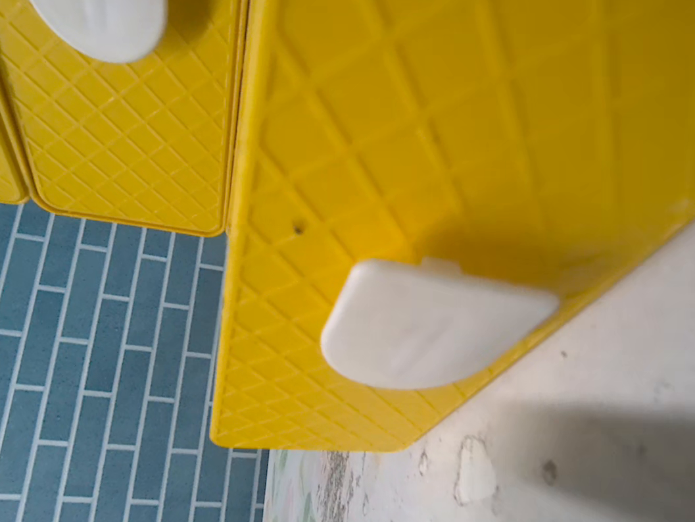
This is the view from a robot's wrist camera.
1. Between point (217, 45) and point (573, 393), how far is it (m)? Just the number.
0.122
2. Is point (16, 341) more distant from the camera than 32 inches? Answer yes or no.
no
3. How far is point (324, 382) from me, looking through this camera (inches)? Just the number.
4.2
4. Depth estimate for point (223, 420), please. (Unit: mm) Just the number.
125
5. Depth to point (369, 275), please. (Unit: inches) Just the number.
2.6
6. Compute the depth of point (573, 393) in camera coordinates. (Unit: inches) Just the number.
3.5
